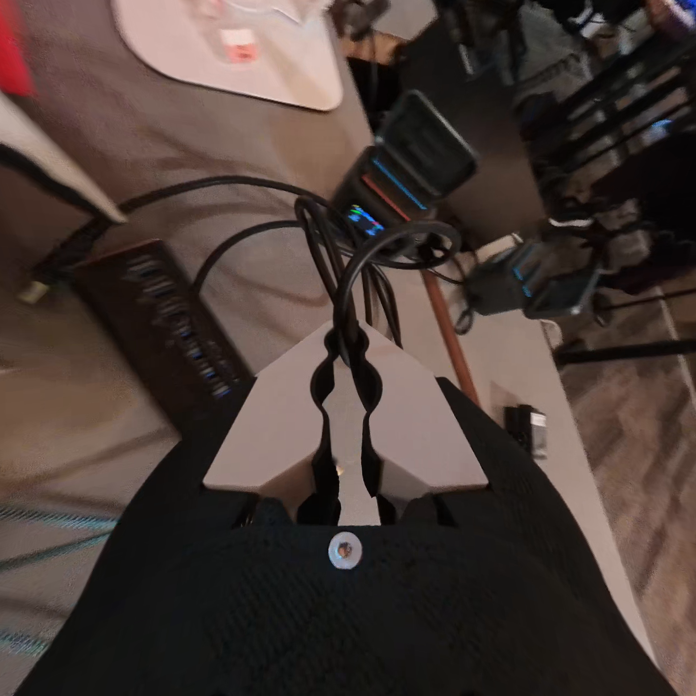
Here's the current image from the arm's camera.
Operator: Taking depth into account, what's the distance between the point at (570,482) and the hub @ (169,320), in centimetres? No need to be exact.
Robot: 47 centimetres
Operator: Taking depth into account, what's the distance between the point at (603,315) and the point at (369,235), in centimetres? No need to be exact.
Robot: 246 centimetres
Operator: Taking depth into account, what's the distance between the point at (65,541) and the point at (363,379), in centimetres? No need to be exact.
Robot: 18 centimetres
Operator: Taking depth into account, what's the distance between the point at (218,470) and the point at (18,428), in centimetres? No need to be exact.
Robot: 16 centimetres
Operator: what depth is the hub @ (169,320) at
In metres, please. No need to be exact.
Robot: 0.16 metres
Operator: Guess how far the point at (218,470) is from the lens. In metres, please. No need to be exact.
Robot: 0.07 metres
